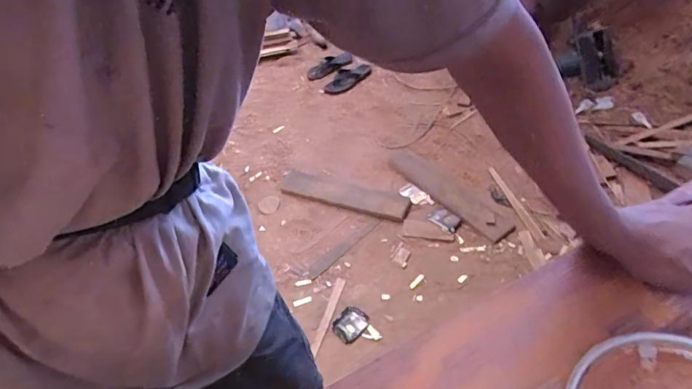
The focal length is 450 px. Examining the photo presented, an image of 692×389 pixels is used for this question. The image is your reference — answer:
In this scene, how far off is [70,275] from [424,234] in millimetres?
1316

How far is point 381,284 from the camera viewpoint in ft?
4.802

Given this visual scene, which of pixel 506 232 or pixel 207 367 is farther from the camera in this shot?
pixel 506 232

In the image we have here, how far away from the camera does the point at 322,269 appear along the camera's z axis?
1.518 meters

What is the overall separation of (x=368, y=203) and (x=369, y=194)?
0.049 metres

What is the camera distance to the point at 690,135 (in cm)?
159.4

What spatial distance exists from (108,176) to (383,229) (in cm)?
135.8

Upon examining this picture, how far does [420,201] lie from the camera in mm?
1687

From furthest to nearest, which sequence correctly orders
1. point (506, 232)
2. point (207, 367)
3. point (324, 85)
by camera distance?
point (324, 85) > point (506, 232) > point (207, 367)

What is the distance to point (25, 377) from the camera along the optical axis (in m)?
0.425

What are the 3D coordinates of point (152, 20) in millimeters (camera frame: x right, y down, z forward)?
(-101, -91, 235)

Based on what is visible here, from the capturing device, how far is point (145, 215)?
40.5 cm

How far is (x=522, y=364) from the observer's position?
1.256ft

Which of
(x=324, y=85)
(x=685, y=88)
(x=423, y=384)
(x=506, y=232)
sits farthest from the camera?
(x=324, y=85)

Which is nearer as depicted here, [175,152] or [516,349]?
[175,152]

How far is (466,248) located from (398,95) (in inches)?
37.94

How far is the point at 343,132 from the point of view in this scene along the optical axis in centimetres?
208.2

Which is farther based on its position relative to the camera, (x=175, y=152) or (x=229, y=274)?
(x=229, y=274)

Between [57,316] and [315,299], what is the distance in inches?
42.92

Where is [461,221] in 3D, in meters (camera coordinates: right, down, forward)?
(0.408, 0.096, 1.582)

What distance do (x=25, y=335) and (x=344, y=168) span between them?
154.3 cm

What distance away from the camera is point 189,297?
460 mm

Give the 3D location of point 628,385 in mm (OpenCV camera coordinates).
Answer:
(225, 153, 358)
